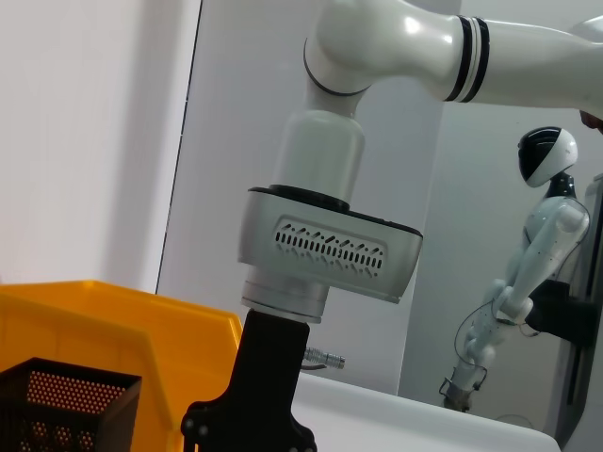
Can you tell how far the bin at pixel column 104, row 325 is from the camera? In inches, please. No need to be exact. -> 17
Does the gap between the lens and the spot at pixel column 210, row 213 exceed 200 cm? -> No
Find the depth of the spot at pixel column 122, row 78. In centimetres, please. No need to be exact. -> 75
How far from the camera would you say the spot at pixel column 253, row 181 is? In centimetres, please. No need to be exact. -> 88
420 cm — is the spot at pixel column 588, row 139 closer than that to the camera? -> Yes
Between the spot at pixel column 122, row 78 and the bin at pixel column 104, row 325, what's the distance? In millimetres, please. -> 413
